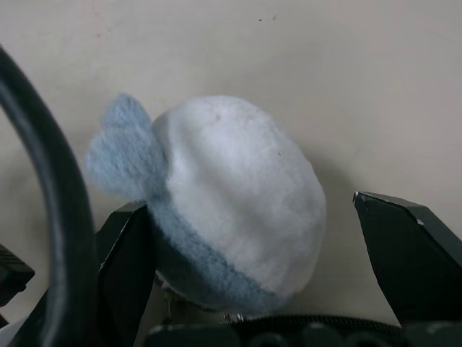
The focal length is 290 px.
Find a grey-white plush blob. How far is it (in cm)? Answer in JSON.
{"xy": [231, 202], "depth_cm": 7.4}
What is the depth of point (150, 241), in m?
0.08
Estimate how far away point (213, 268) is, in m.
0.07
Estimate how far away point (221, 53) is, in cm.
17.2
